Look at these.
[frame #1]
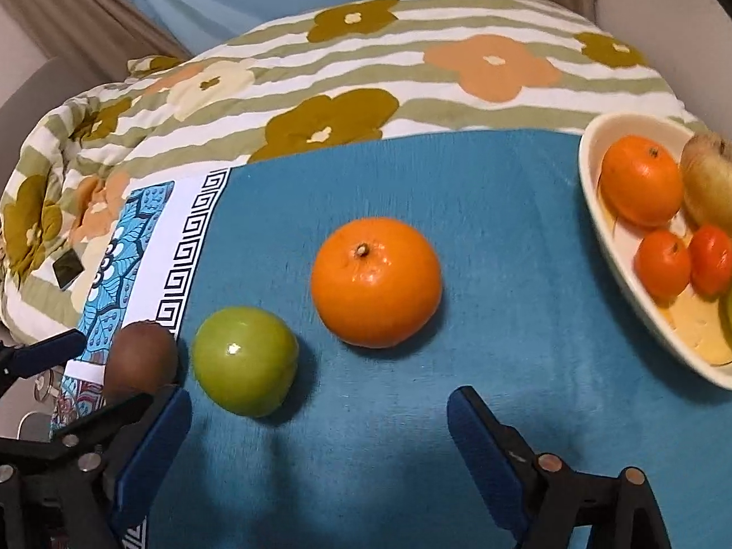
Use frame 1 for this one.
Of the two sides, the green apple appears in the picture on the left.
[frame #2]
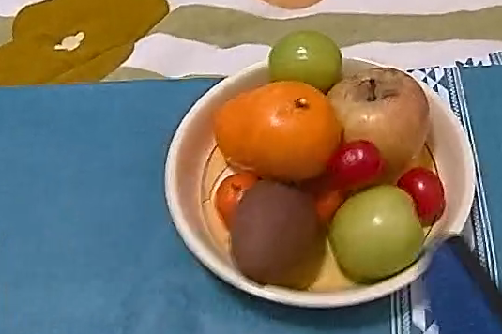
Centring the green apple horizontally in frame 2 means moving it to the left.
